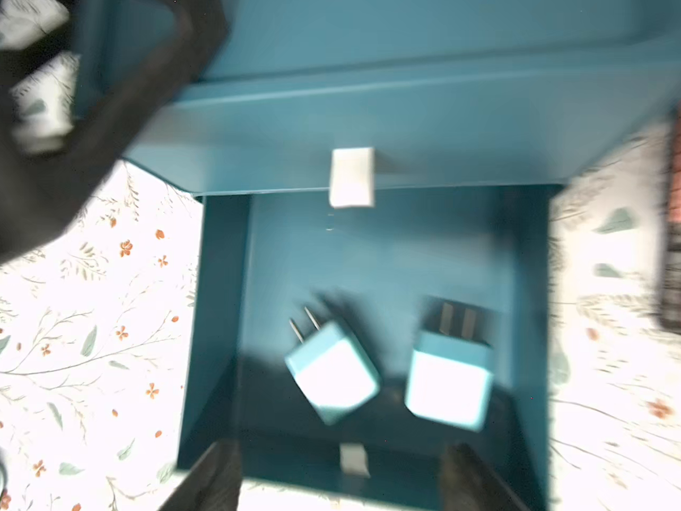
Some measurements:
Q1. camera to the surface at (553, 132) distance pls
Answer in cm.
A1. 11.1

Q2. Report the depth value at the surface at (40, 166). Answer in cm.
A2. 7.1

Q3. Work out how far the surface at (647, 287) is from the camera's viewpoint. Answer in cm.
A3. 27.2

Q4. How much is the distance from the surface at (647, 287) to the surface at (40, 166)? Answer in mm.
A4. 361

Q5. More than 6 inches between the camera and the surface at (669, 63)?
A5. no

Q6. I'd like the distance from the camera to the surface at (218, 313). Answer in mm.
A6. 220

